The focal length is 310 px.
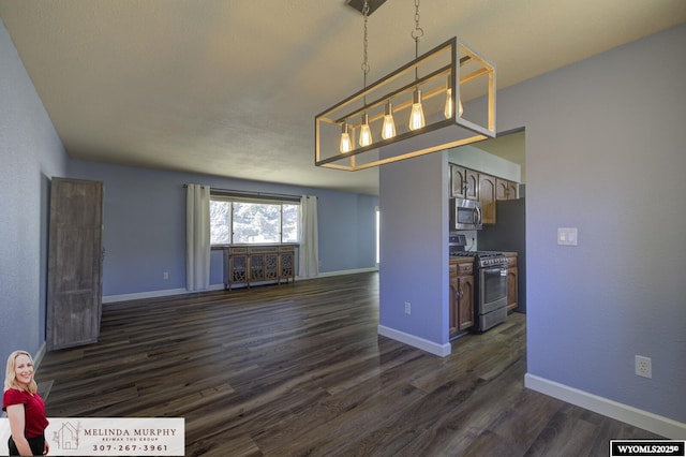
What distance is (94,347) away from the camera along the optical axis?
3.24 meters

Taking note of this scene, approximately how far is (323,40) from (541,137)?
1.71 metres

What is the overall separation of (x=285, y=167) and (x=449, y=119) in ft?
15.0

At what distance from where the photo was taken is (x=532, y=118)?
7.78 feet

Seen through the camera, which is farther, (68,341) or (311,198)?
(311,198)

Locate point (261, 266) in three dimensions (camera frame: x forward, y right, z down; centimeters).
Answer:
(668, -174, 81)

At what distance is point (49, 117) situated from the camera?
314 centimetres

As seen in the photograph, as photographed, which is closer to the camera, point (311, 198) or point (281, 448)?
point (281, 448)

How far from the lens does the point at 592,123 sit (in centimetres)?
208

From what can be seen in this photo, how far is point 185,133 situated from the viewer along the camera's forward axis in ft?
11.8

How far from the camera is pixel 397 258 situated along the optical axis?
339 cm

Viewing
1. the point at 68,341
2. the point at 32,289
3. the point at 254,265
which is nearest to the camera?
the point at 32,289

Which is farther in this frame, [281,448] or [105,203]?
[105,203]

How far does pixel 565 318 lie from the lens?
2.21 metres

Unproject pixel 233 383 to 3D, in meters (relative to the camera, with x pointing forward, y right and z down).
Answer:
(2.47, -0.86, 1.22)

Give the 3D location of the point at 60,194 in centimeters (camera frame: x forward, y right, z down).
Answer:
(325, -292, -35)

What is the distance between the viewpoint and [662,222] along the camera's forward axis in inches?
71.8

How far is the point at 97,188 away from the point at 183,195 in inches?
102

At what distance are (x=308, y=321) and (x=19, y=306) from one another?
274 cm

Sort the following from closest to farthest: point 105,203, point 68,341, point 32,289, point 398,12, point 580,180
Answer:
point 398,12 < point 580,180 < point 32,289 < point 68,341 < point 105,203

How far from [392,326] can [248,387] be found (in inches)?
65.5

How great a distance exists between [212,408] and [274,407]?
416mm

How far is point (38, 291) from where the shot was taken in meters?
2.85
